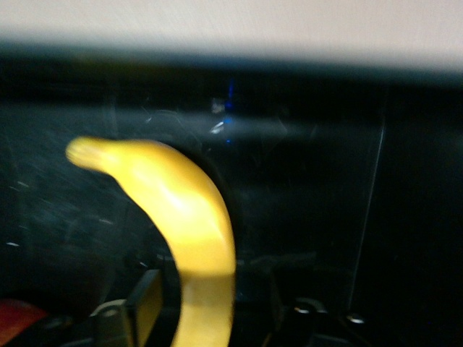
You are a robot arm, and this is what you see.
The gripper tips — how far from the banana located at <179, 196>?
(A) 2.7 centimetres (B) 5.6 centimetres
(B) 5.6 centimetres
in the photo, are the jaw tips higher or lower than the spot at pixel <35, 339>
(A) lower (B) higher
(B) higher
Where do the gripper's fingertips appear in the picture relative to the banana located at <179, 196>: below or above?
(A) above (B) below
(B) below
